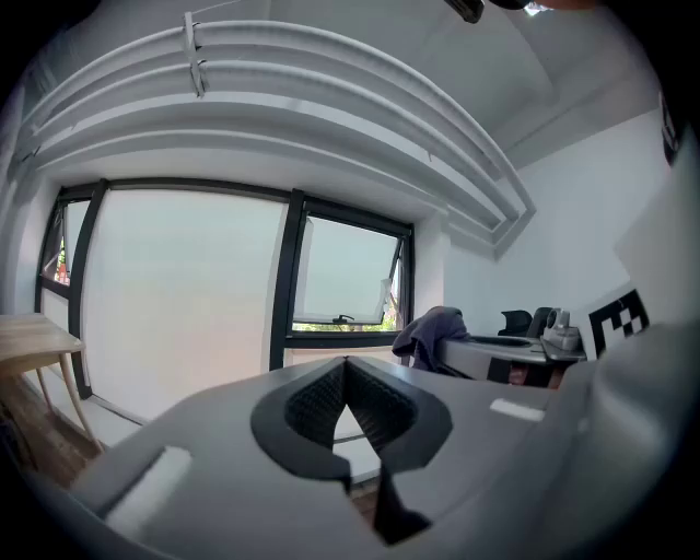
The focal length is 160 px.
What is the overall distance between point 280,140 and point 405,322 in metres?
1.376

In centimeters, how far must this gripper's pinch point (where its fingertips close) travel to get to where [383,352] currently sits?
114.9

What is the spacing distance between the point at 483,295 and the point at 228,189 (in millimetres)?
2197

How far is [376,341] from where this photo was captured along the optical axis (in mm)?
1090

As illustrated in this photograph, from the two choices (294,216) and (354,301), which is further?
(354,301)

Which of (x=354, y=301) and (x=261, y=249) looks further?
(x=354, y=301)

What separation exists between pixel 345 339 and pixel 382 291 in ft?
1.909

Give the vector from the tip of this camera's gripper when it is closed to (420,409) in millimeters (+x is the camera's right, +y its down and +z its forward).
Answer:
(21, -2, -58)

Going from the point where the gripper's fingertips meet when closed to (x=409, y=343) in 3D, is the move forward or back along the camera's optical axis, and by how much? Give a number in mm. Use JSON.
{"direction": "forward", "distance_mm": 51}

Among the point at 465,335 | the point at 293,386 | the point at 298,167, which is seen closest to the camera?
the point at 293,386

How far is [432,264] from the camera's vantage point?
105.7 centimetres

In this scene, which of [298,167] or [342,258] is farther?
[342,258]

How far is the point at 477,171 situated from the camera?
0.840m

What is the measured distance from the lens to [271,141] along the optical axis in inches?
24.39

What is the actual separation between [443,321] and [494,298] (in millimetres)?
1956

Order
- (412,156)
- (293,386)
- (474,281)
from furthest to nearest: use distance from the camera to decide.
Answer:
(474,281) > (412,156) > (293,386)

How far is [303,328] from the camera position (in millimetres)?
1185

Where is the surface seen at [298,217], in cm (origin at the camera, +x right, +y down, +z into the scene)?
(-29.0, -35.7, 90.9)

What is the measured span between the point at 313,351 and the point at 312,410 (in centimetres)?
93.9

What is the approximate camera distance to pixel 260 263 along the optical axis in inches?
36.36

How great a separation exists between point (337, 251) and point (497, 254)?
1.775 m

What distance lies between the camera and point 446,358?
135mm

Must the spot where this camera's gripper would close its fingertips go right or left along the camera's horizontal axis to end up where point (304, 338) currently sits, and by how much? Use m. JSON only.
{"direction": "left", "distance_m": 0.251}

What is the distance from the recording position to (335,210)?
3.402 feet

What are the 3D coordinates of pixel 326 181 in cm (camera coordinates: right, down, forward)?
(-12.0, -54.8, 84.6)

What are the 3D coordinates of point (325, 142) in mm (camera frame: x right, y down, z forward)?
(-122, -741, 748)

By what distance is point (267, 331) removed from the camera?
2.904ft
